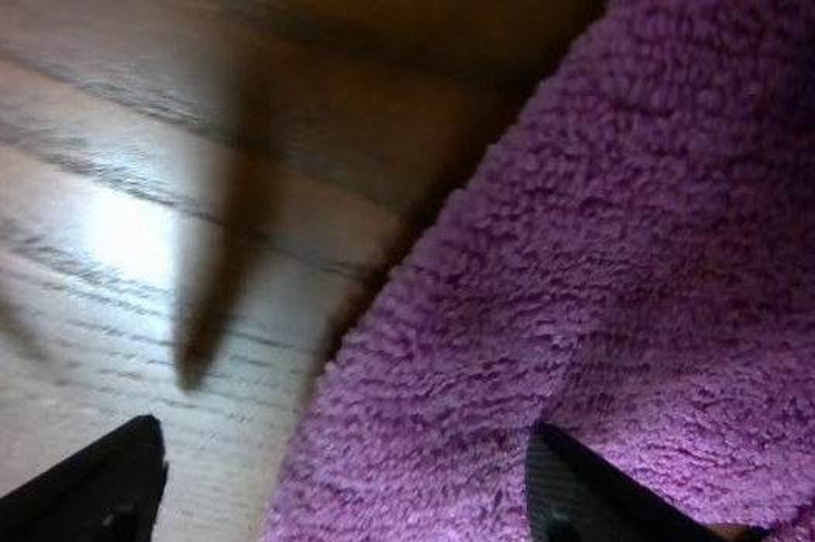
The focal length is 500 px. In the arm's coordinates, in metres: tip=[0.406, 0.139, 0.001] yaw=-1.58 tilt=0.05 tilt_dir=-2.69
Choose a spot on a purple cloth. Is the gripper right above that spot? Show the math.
Purple cloth: pixel (611, 301)
Going straight down, the gripper lands at: (341, 441)
Gap right in the image ≈ 0.046 m
Gap up in the image ≈ 0.031 m
Image right, in the arm's axes = (cos(yaw), sin(yaw)) = (cos(-1.58), sin(-1.58)) = (-0.009, -1.000)
Image up, in the arm's axes = (-sin(yaw), cos(yaw)) = (1.000, -0.009)
Move = gap right · image right + gap up · image up = 0.046 · (-0.009, -1.000) + 0.031 · (1.000, -0.009) = (0.031, -0.046) m
Target = tip + move = (0.406, 0.139) + (0.031, -0.046) = (0.437, 0.093) m
Length of the move = √(0.031² + (-0.046)²) = 0.055 m
Lined up (within 0.02 m)? 0.055 ≥ 0.02, so no
